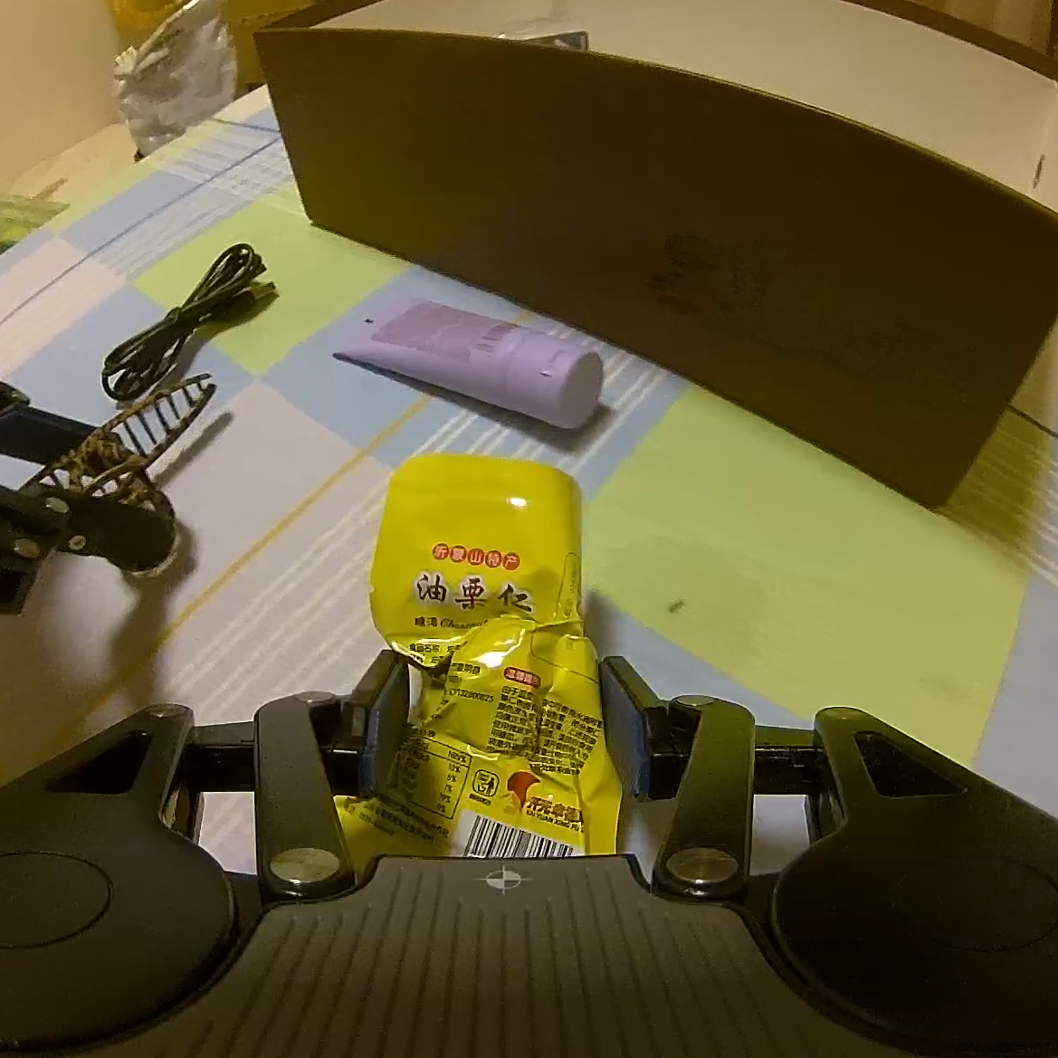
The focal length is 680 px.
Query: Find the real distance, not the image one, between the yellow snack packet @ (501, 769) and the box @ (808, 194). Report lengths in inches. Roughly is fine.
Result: That's roughly 6 inches.
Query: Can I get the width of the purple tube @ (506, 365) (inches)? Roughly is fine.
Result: Around 1 inch, I'd say.
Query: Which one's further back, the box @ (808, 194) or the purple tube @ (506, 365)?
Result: The purple tube is the farther one.
